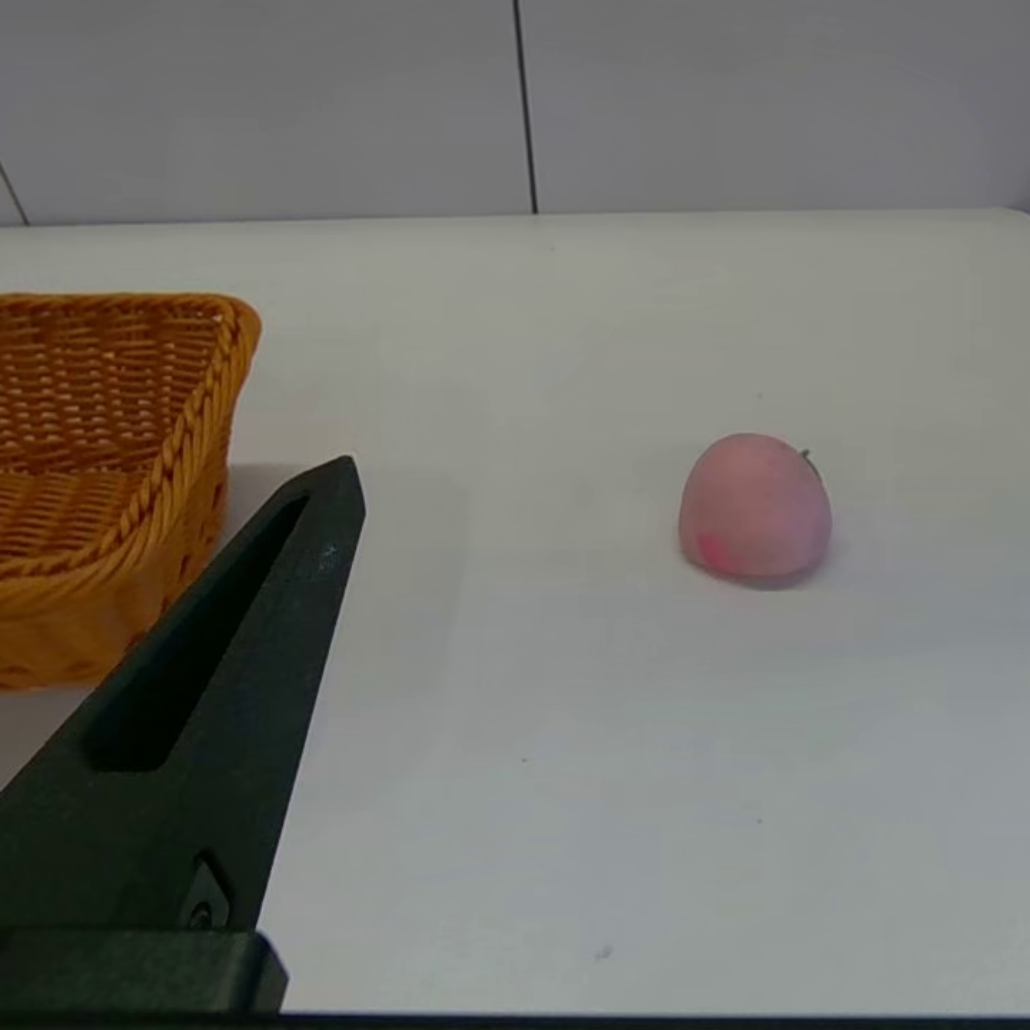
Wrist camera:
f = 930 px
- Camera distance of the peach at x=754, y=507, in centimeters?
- Approximately 37.8 centimetres.
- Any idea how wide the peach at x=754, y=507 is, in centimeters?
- Approximately 6.5 centimetres.
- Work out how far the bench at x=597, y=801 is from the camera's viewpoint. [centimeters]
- Approximately 32.4 centimetres.
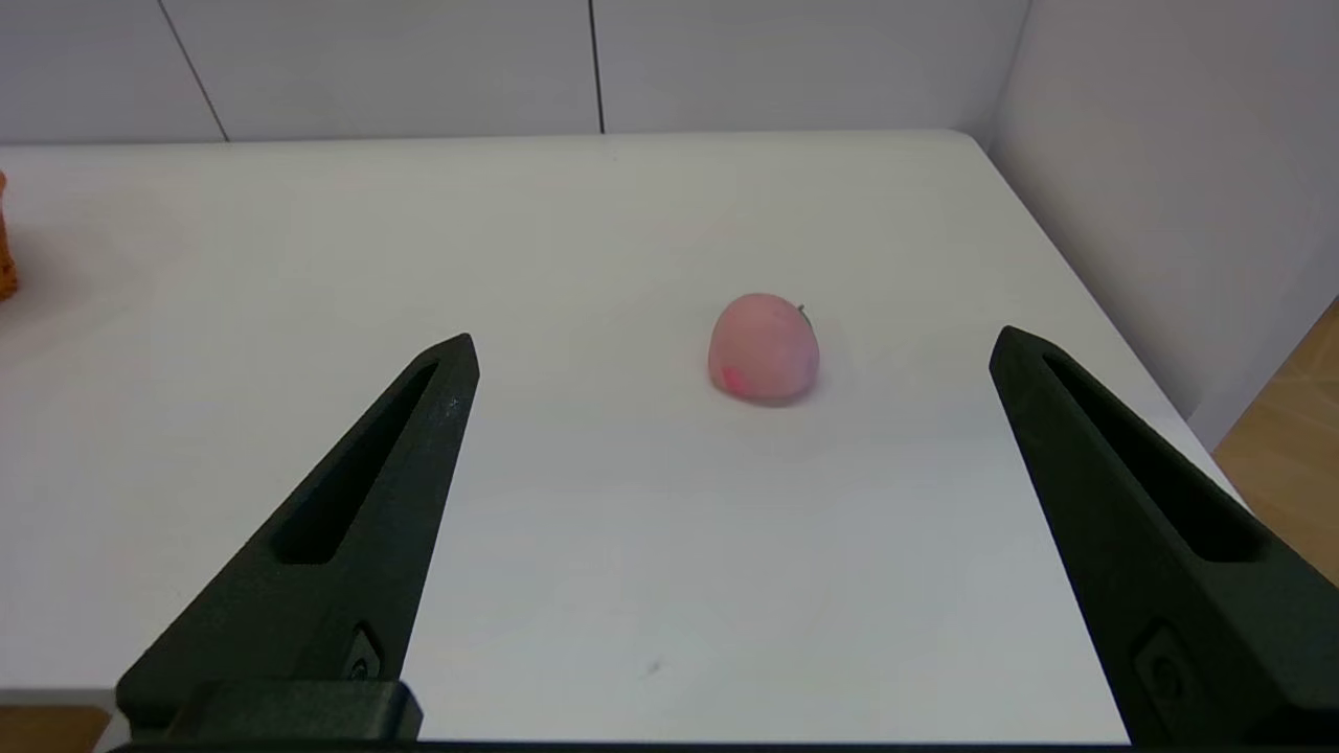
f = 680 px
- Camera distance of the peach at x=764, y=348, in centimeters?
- Approximately 37.8 centimetres.
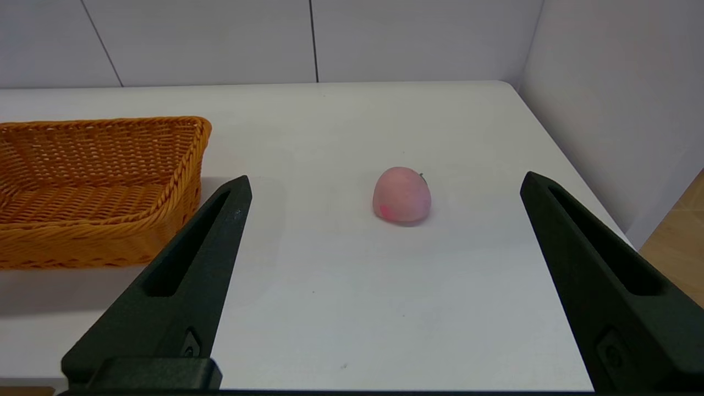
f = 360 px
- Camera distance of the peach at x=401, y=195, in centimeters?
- Approximately 37.8 centimetres.
